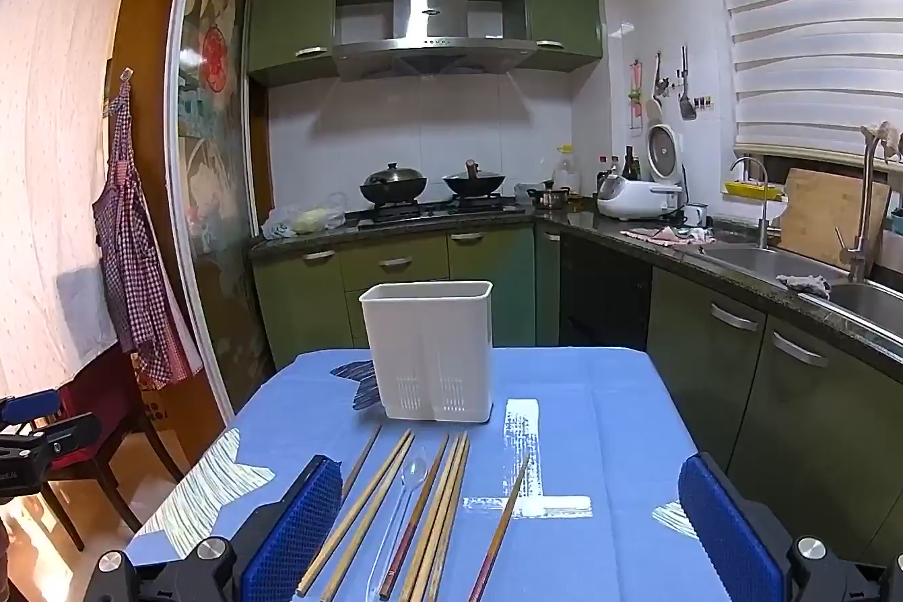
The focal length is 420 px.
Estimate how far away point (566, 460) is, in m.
0.43
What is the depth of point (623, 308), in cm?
124.4
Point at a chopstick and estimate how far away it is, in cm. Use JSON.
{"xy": [506, 515], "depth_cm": 35.9}
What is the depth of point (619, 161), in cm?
191.4
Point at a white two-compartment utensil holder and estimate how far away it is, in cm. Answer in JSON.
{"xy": [431, 332], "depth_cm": 44.9}
